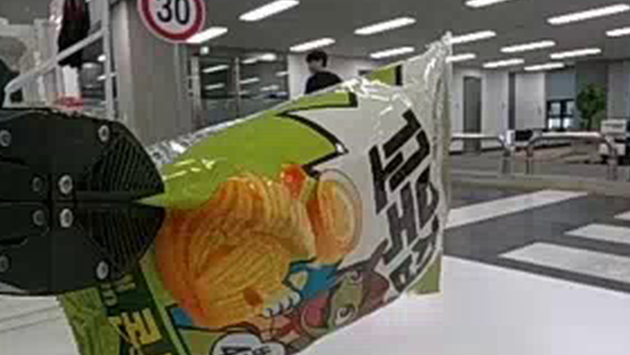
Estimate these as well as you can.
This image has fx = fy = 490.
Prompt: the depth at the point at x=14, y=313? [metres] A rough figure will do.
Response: 0.48 m.

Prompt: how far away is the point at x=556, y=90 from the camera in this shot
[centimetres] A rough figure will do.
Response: 976 cm.

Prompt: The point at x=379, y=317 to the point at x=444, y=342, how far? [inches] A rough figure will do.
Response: 3 in.

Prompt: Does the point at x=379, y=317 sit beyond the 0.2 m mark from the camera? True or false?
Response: True.

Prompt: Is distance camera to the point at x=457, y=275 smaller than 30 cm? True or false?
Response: False.

